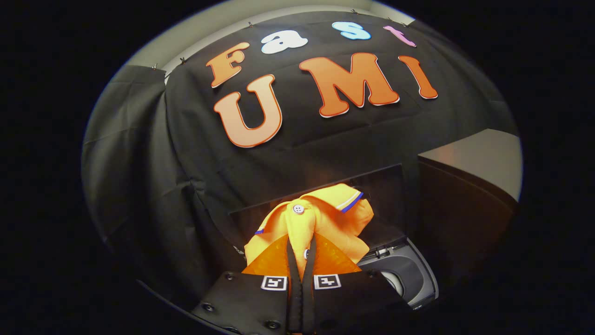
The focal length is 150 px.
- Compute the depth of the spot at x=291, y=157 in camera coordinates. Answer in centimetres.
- I'd say 63.2 centimetres.
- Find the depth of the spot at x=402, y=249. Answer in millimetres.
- About 245 millimetres.
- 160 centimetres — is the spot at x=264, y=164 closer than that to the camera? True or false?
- true
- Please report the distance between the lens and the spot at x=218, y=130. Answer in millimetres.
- About 642 millimetres from the camera.
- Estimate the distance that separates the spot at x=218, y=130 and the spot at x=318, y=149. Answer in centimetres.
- They're about 49.6 centimetres apart.
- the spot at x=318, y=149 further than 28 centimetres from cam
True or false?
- true
